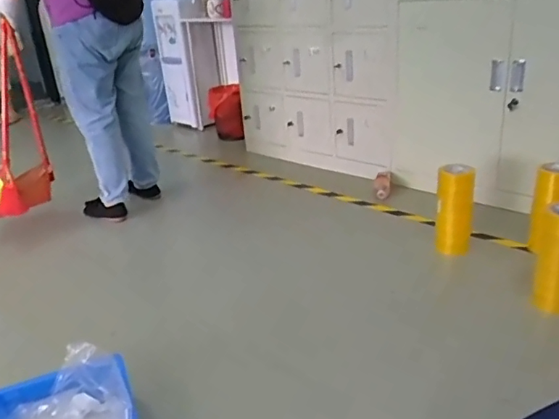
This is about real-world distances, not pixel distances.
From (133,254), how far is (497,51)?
159.4cm

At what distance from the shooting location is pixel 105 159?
2.067 metres

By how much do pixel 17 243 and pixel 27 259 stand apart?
0.234ft

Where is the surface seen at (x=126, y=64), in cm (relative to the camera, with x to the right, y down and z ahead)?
(-61.4, -58.1, 204.9)

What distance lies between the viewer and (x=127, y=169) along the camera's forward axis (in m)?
2.241

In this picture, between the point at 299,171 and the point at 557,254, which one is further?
the point at 299,171

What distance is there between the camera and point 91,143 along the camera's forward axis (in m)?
2.027

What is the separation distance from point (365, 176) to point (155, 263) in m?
1.004

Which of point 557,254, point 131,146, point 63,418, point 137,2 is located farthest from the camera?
point 131,146

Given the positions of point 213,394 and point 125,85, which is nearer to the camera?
point 213,394

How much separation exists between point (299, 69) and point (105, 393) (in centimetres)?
174.3

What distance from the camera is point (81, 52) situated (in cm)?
188.9

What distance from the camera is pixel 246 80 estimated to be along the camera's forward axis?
270.1 centimetres

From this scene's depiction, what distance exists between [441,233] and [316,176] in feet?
3.503

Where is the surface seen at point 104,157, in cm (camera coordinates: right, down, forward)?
(-70.9, -21.0, 206.5)

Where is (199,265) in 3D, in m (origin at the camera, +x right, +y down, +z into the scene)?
(-0.357, 0.250, 2.261)

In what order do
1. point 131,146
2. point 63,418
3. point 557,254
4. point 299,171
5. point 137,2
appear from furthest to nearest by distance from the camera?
point 299,171, point 131,146, point 137,2, point 557,254, point 63,418

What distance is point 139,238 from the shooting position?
2197mm

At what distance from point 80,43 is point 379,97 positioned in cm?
115.1

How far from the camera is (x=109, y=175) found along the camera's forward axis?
2.102 metres

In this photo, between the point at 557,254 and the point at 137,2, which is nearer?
the point at 557,254

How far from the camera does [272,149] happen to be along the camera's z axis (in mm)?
2630

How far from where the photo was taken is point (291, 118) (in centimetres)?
250.8
